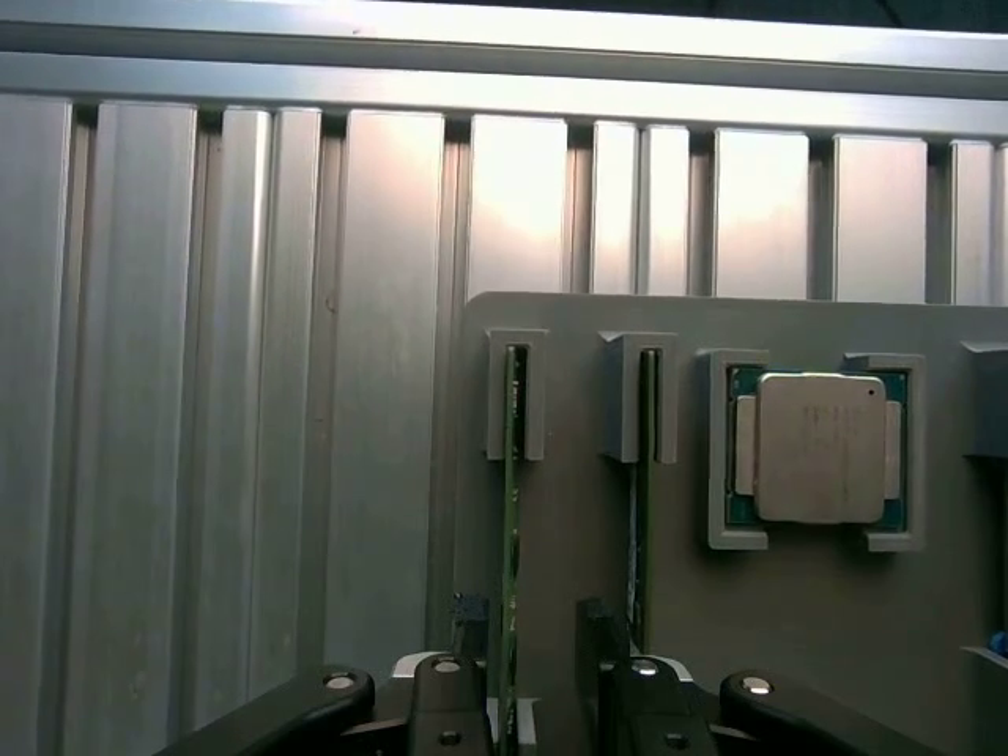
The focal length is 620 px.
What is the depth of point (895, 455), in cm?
17.9
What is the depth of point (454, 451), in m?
0.196
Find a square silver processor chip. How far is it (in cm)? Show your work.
Location: (821, 421)
Opposite edges: (819, 523), (821, 374)
Apparent span = sqrt((821 - 819)^2 + (523 - 374)^2) = 149 px
Actual span: about 4.3 cm
Depth = focal length * actual span / apparent span = 620 * 4.3 / 149 = 17.9 cm
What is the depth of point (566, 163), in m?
0.201
